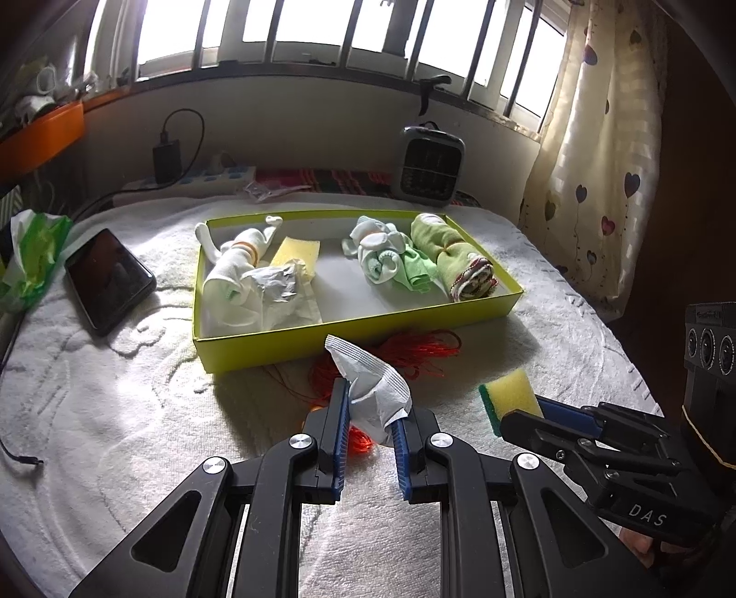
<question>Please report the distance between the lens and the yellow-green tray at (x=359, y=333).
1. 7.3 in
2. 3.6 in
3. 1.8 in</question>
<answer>1</answer>
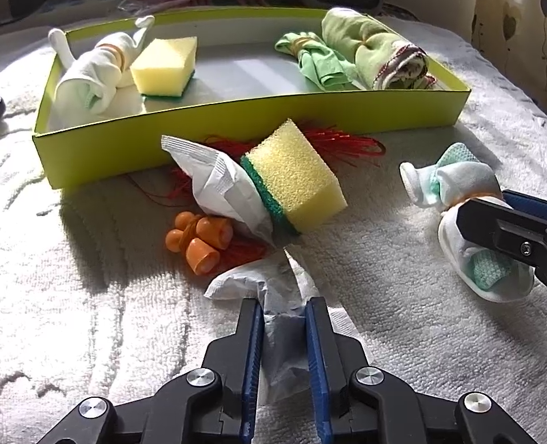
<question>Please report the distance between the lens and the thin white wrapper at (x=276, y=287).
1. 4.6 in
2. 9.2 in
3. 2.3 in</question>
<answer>1</answer>
